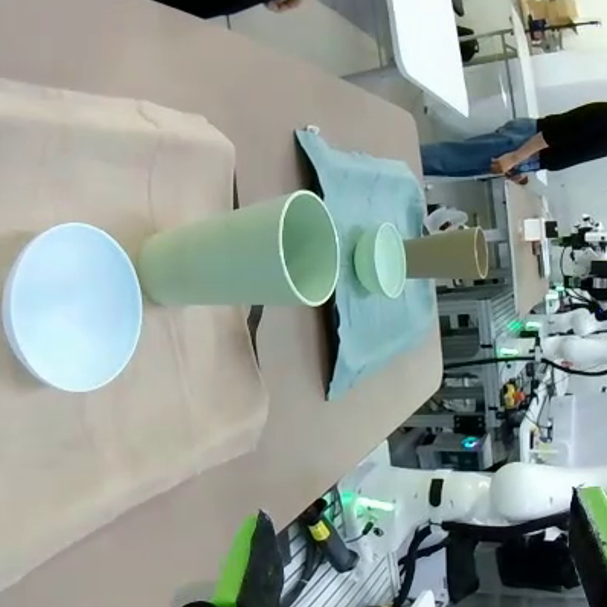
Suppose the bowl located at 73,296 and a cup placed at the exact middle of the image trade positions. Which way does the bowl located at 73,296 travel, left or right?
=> Right.
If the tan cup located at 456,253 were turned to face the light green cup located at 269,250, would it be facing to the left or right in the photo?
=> Left.
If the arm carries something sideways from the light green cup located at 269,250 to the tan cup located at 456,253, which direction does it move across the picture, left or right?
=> Right.
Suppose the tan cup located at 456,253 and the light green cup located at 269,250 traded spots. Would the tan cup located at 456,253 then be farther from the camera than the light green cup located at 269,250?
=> No.
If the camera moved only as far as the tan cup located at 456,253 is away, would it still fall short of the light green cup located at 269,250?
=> No.
